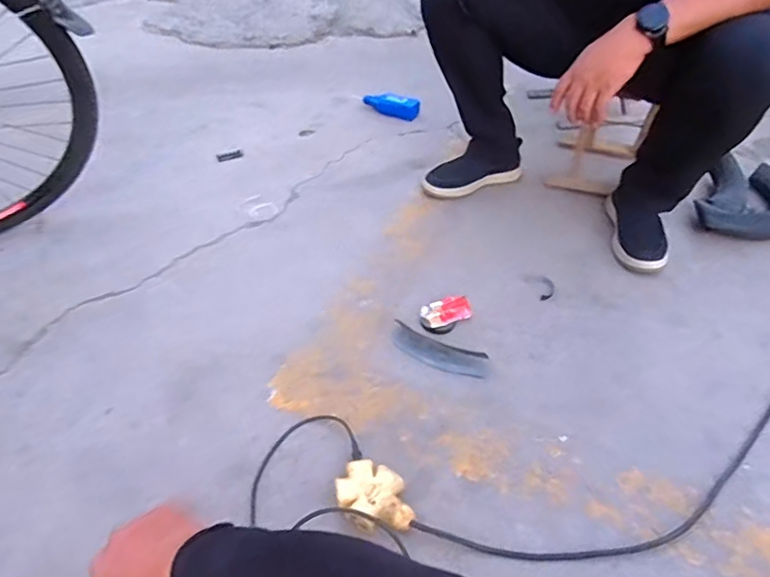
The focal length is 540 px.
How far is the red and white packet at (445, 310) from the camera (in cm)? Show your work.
Opposite edges: (420, 321), (470, 303)
True size ≈ 10.2 cm
Size in pixels = √((470 − 420)² + (321 − 303)²) = 53 px
Depth = focal length × true size / size in pixels = 540 × 10.2 / 53 = 103.9 cm
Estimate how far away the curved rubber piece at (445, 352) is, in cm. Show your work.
Opposite edges: (392, 334), (487, 371)
True size ≈ 18.6 cm
Size in pixels = √((487 − 392)² + (371 − 334)²) = 102 px
Depth = focal length × true size / size in pixels = 540 × 18.6 / 102 = 98.5 cm
